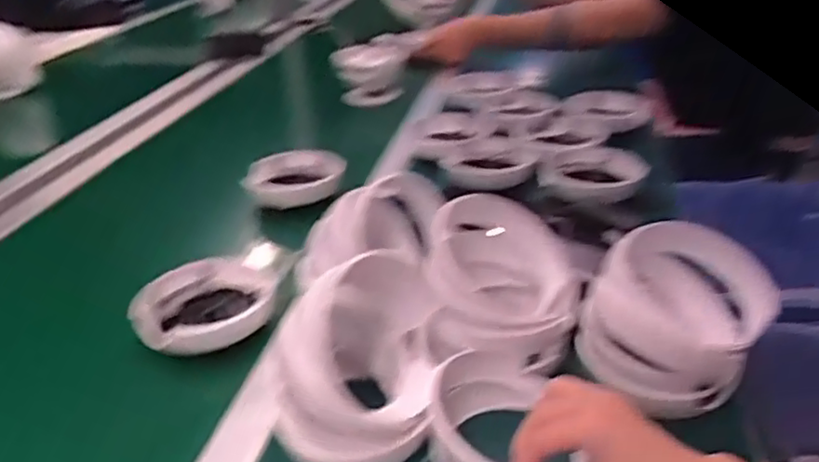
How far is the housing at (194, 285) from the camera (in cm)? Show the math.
Edges: (132, 328), (278, 279)
Actual size ≈ 14.0 cm
Apparent size = sqrt((278 - 132)^2 + (328 - 279)^2) = 154 px
Focal length ≈ 690 px
Depth = focal length * actual size / apparent size = 690 * 14.0 / 154 = 62.7 cm
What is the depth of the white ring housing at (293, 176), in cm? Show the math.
Edges: (241, 185), (346, 165)
Actual size ≈ 13.5 cm
Apparent size = sqrt((346 - 241)^2 + (185 - 165)^2) = 107 px
Depth = focal length * actual size / apparent size = 690 * 13.5 / 107 = 87.1 cm
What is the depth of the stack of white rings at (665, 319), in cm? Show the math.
Edges: (732, 239), (639, 407)
Actual size ≈ 15.1 cm
Apparent size = sqrt((732 - 639)^2 + (407 - 239)^2) = 192 px
Depth = focal length * actual size / apparent size = 690 * 15.1 / 192 = 54.3 cm
